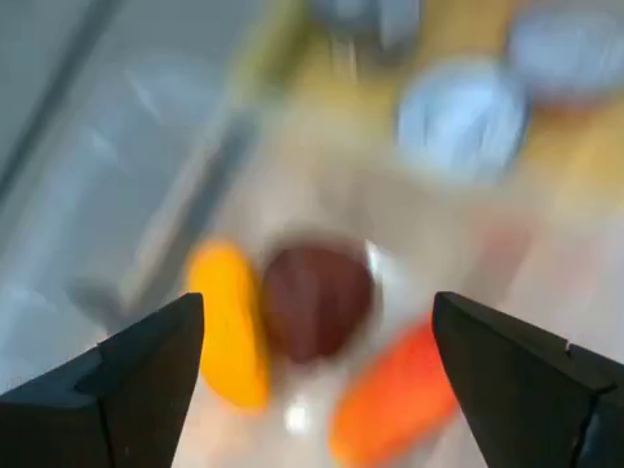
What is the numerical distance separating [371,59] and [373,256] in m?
0.147

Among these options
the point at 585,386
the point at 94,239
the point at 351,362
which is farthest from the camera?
the point at 94,239

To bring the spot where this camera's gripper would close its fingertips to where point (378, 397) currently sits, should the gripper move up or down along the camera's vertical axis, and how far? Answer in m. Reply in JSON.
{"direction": "down", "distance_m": 0.080}

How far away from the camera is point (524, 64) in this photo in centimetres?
29.4

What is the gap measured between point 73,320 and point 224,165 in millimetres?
198

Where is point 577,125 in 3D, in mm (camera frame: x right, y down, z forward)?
(187, -76, 306)

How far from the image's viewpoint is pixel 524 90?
0.949 feet

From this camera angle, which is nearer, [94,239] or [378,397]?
[378,397]

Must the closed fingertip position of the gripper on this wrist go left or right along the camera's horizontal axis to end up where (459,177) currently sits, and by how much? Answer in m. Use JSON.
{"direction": "right", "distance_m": 0.094}

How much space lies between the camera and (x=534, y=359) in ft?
0.237

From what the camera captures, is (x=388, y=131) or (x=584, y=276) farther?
(x=388, y=131)

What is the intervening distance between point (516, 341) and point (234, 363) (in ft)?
0.730

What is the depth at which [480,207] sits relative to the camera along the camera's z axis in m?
0.307

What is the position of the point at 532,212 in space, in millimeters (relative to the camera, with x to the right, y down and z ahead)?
(151, -15, 299)

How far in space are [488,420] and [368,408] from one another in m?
0.189

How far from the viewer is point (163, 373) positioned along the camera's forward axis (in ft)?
0.248

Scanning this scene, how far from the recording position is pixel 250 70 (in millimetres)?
331

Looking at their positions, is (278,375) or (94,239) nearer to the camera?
(278,375)

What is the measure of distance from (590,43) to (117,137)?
40.9 centimetres

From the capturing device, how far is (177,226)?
347mm

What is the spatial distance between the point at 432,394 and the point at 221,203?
0.219 m

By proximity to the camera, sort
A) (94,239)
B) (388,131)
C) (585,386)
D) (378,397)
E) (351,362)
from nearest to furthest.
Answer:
(585,386) < (378,397) < (351,362) < (388,131) < (94,239)

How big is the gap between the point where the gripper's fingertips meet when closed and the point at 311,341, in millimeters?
145

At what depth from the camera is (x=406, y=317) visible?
0.982 feet

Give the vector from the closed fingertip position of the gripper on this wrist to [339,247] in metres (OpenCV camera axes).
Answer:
(0.014, -0.012, 0.155)

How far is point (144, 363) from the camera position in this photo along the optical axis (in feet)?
0.222

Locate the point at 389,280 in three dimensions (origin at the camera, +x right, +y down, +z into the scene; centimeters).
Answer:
(5.5, 3.3, 30.9)
